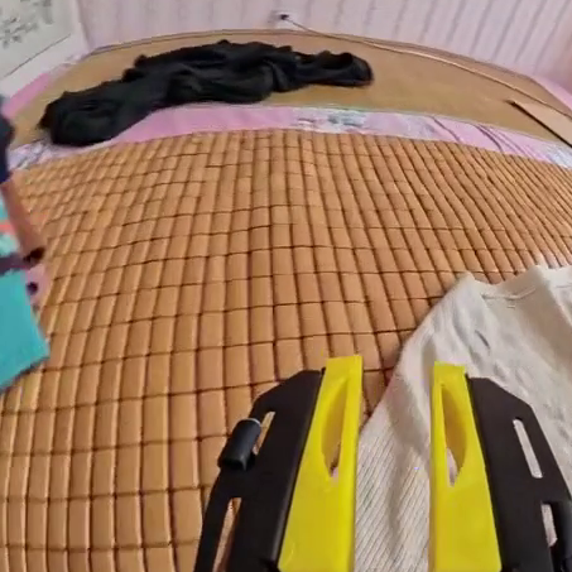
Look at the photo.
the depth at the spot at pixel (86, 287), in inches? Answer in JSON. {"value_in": 17.0}
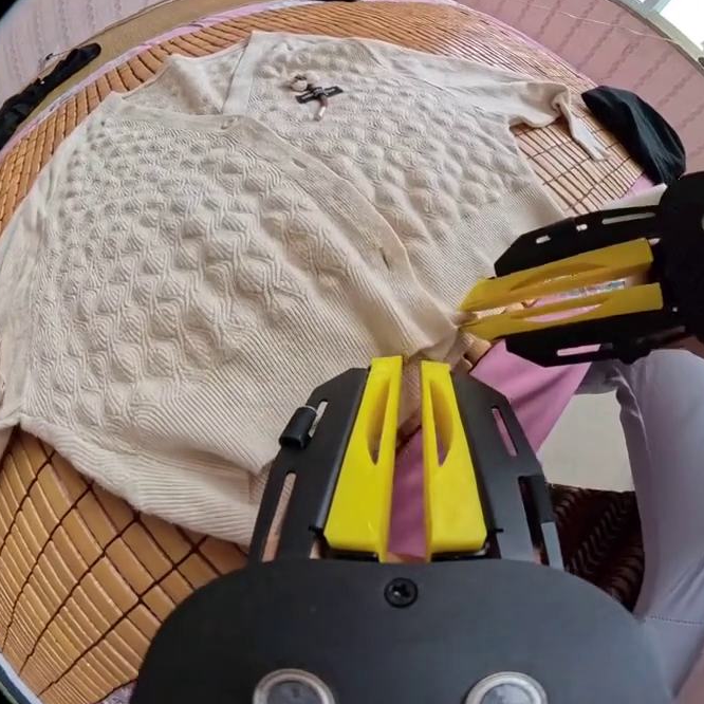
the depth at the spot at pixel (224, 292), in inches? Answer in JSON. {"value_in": 8.2}
